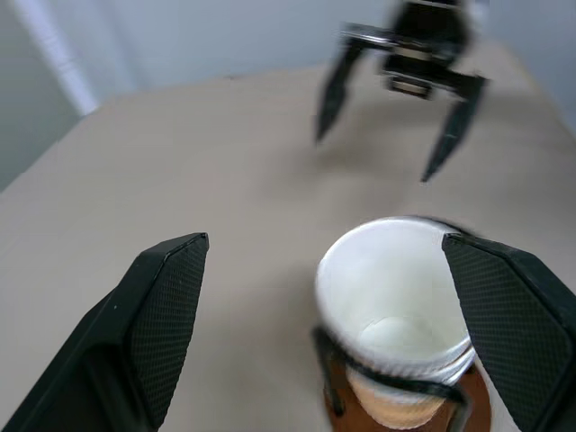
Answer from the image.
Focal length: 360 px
(1) Estimate the distance from the camera to point (117, 297). [millimetres] A rough figure will do. Write numbers in words.
Solution: Sixty-five millimetres.
(2) Quick one: depth of point (144, 382)? [millimetres] A rough figure will do. Write numbers in words.
Solution: Sixty-three millimetres.
(3) Camera-to-point (164, 261) range? [millimetres] A rough figure will do. Write numbers in words.
Solution: Seventy-four millimetres.
